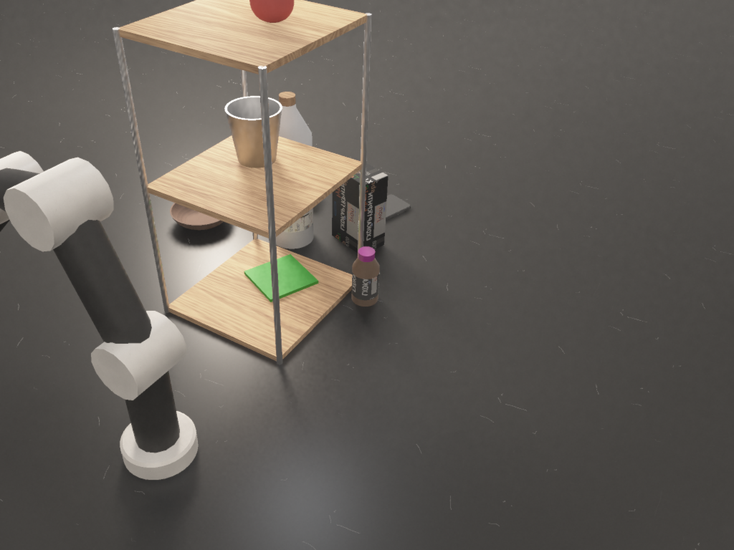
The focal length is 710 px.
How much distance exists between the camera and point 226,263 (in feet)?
4.51

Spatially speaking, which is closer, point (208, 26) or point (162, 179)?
point (208, 26)

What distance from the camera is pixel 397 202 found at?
1580 mm

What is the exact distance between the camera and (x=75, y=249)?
0.81m

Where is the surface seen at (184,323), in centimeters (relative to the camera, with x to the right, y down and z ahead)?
(-32.2, 8.5, 124.7)

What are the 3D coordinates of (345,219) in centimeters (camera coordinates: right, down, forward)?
(-4.2, -11.1, 141.7)

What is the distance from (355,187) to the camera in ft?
4.43

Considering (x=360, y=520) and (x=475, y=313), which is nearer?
(x=360, y=520)

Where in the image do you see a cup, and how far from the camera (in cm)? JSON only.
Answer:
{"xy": [252, 129], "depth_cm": 112.1}

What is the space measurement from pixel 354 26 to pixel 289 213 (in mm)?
290

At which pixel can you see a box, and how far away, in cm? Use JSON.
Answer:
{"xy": [350, 210], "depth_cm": 139.1}

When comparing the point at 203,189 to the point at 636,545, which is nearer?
the point at 636,545

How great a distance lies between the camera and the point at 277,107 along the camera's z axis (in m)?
1.16

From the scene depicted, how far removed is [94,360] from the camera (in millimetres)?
886

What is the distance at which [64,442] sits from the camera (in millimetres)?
1032

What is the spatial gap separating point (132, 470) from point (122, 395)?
0.483 feet

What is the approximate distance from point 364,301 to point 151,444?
47.2 cm

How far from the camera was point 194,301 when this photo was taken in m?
1.28

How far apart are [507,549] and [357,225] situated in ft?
2.26
